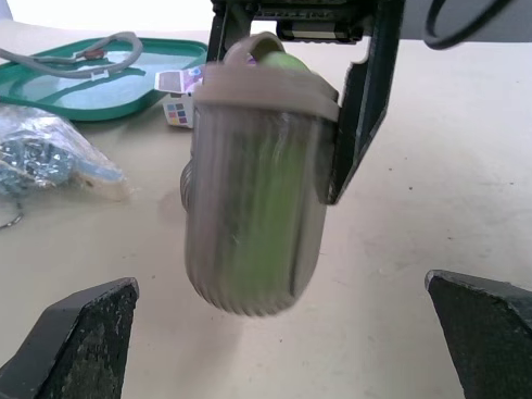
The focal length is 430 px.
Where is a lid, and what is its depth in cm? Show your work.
Position in the image: (233, 83)
Opposite edges: (207, 65), (324, 80)
Apparent size = √((324 − 207)² + (80 − 65)²) = 118 px
Real size ≈ 3.8 cm
Depth = focal length × real size ÷ apparent size = 430 × 3.8 ÷ 118 = 13.8 cm
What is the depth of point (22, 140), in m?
0.27
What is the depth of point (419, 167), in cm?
31.7
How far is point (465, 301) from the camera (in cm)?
8.6
